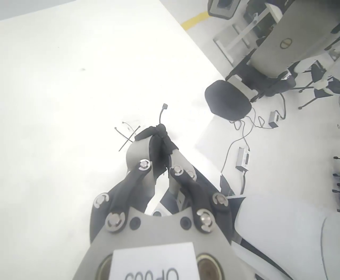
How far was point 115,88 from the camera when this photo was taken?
0.36 metres

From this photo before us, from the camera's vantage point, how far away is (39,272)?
0.23 meters

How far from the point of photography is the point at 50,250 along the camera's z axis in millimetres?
243

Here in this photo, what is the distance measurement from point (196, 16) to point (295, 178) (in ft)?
9.39

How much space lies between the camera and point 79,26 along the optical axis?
1.170 feet

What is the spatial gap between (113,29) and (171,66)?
22.9 cm

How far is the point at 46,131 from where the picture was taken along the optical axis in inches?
10.92

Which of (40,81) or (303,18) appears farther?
(40,81)

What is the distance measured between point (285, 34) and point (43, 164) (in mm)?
441

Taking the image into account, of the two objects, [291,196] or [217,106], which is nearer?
[217,106]

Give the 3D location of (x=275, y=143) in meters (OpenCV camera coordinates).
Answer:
(1.722, 0.074, 1.821)

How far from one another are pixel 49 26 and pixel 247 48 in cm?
273.3

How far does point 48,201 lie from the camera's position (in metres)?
0.26

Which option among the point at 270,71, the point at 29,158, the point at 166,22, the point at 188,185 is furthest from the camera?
the point at 166,22

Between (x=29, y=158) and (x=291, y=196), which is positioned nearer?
(x=29, y=158)

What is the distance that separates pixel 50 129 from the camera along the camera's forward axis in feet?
0.92

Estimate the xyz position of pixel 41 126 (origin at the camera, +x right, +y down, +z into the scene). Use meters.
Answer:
(-0.284, -0.030, 0.276)

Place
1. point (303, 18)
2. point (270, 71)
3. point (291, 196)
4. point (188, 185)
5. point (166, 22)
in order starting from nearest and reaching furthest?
point (188, 185)
point (303, 18)
point (270, 71)
point (166, 22)
point (291, 196)

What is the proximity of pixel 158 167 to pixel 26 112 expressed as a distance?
1.157 ft

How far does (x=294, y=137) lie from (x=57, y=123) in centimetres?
312.9

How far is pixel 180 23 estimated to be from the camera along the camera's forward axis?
1.53 meters

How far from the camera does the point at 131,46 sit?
414 mm

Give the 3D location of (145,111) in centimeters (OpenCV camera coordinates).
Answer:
(-6.0, -9.1, 38.6)
